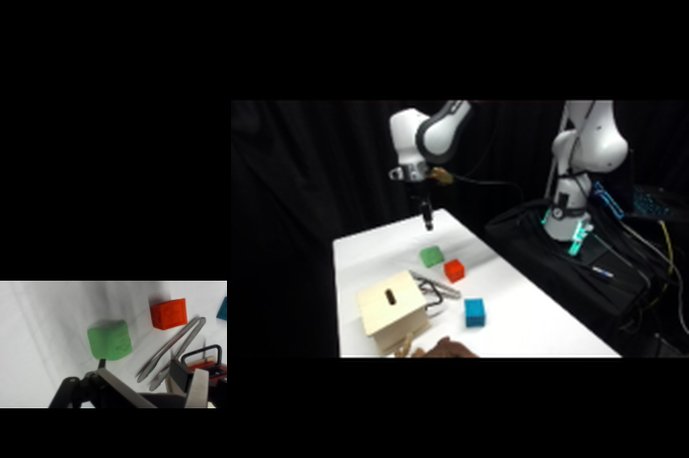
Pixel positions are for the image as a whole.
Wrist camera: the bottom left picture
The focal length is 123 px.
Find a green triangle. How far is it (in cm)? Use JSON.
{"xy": [109, 340], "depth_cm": 26.0}
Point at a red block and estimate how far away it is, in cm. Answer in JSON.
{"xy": [168, 313], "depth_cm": 26.0}
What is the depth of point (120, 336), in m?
0.28
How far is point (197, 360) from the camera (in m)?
0.35
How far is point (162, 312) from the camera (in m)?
0.26
